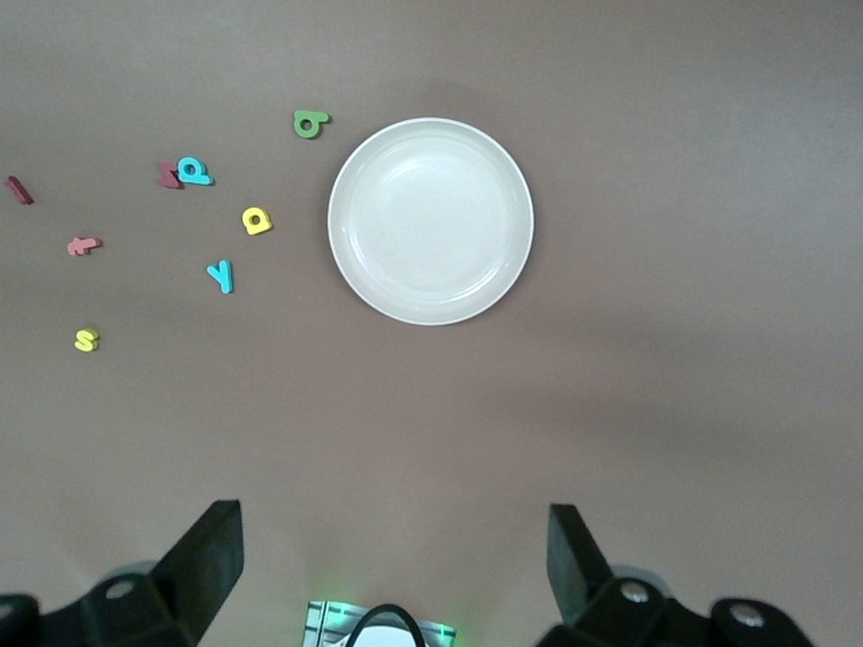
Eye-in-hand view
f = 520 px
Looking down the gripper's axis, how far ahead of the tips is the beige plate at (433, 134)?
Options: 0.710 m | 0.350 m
0.350 m
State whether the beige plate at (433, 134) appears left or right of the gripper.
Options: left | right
right
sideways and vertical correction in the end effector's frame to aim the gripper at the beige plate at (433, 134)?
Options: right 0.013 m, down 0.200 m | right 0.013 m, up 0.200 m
right 0.013 m, up 0.200 m
